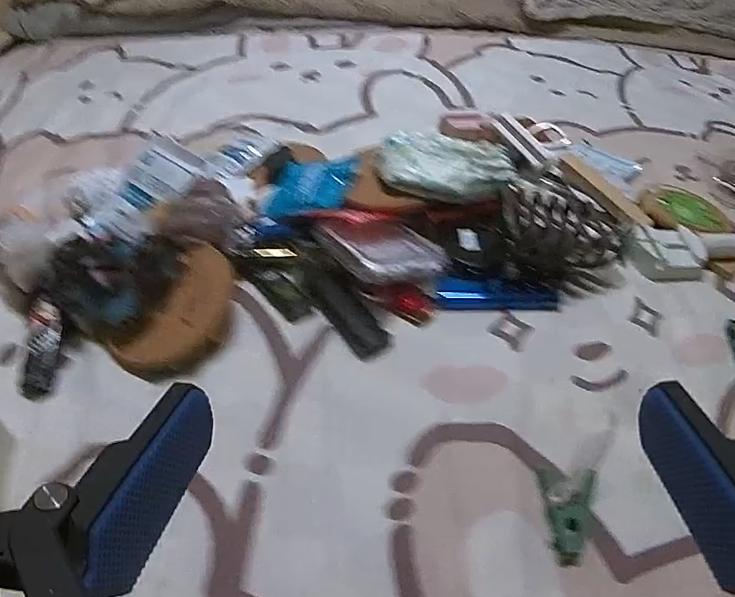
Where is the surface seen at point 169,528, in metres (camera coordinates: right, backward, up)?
(-0.100, -0.222, -0.115)

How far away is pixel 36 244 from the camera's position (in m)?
0.301

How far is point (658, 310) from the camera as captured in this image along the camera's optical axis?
320 millimetres

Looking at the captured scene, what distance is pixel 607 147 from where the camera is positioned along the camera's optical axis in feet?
1.586

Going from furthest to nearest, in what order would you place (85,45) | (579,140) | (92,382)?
(85,45) > (579,140) > (92,382)

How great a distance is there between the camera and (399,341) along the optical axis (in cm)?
31.1

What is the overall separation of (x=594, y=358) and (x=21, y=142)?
2.005 ft

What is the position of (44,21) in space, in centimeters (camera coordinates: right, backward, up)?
(-59.3, -67.0, 46.2)

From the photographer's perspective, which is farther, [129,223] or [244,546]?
[129,223]

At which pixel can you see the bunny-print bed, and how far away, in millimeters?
[343, 584], 208 millimeters

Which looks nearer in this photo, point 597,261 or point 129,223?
point 597,261

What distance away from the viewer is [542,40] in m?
0.691

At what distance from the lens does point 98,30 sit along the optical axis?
688 millimetres

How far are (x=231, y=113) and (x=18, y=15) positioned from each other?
1.953 ft

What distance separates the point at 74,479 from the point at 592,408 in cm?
29.2

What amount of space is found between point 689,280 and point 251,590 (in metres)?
0.365

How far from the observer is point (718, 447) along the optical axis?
0.246 feet

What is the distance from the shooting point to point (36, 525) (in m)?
0.065
